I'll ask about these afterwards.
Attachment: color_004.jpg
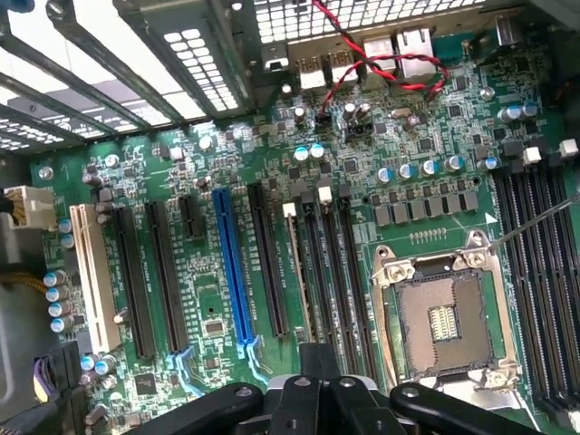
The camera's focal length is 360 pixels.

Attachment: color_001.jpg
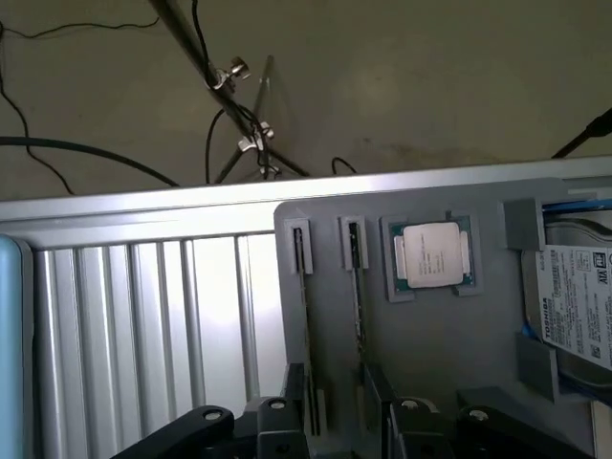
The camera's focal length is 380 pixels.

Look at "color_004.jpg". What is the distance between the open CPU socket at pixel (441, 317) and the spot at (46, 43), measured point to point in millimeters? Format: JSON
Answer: {"answer_mm": 229}
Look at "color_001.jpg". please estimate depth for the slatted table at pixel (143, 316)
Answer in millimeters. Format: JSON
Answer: {"answer_mm": 273}
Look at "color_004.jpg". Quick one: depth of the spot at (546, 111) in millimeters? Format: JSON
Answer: {"answer_mm": 212}
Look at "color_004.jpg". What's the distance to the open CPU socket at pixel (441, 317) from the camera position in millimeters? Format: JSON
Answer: {"answer_mm": 212}
